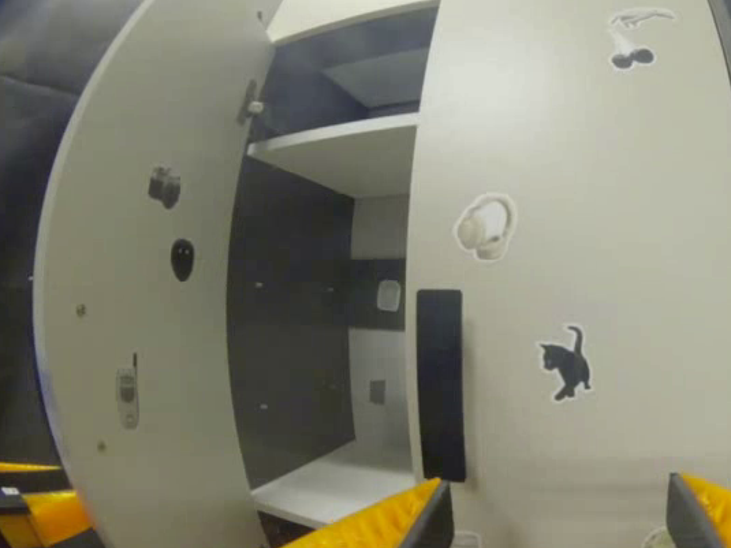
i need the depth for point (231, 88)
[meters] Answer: Approximately 0.443 meters
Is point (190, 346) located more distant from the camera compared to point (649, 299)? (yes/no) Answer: Yes
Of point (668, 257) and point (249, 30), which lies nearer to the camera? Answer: Point (668, 257)
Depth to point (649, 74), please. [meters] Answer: Approximately 0.233 meters
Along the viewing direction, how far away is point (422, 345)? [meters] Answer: Approximately 0.265 meters
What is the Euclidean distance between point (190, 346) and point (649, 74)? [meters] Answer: Approximately 0.477 meters
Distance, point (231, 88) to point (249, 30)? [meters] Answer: Approximately 0.087 meters
